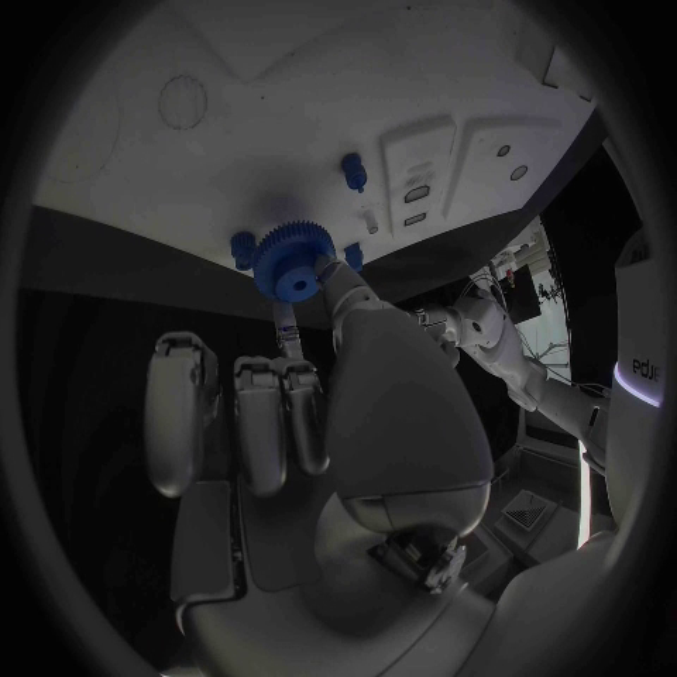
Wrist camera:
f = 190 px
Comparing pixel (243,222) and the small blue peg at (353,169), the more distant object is pixel (243,222).
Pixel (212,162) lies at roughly 0.074 metres from the camera.
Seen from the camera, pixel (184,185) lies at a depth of 0.076 metres.
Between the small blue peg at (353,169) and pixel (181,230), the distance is 0.124 metres.
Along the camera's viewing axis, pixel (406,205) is 0.149 metres out.
